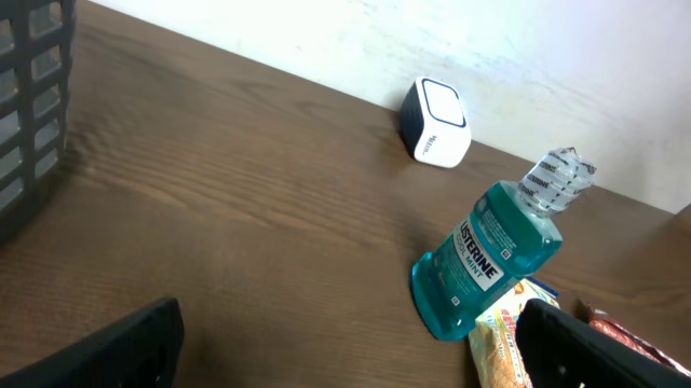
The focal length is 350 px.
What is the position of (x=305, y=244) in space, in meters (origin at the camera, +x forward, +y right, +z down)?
(0.321, -0.039, 0.044)

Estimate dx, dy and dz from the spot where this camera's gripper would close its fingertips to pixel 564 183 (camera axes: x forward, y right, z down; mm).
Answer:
(121, 135, -41)

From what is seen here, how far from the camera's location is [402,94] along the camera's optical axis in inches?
24.29

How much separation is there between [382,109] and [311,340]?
17.90 inches

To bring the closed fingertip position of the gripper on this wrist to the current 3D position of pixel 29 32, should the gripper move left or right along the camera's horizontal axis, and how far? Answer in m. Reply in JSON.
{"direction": "left", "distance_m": 0.141}

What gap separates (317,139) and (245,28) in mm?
225

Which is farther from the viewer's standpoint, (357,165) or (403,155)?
(403,155)

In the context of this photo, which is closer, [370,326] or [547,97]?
[370,326]

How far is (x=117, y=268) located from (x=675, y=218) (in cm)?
116.2

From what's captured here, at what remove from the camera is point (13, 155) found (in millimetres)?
179

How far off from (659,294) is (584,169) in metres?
0.481

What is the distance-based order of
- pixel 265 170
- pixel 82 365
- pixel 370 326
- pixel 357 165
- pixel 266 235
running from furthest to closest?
pixel 357 165 → pixel 265 170 → pixel 266 235 → pixel 370 326 → pixel 82 365

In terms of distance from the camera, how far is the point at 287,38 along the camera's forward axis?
1.780 ft

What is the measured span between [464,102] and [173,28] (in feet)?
1.626

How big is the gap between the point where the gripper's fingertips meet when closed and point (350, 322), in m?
0.195

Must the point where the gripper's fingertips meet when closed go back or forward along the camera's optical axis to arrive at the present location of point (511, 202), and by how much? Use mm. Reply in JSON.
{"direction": "forward", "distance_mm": 146}

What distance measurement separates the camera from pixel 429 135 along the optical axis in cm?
49.7

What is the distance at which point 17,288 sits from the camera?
206 mm

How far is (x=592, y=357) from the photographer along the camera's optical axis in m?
0.068

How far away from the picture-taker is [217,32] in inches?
20.83

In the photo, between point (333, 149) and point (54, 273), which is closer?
point (54, 273)

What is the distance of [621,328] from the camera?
0.386 m

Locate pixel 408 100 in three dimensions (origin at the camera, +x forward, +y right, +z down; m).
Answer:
(0.568, 0.098, -0.154)

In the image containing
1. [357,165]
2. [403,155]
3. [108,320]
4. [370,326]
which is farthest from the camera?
[403,155]

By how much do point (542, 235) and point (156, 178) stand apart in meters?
0.308

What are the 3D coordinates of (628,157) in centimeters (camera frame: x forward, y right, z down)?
(75.3, 61.0, -8.2)

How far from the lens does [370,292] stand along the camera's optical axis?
31.0cm
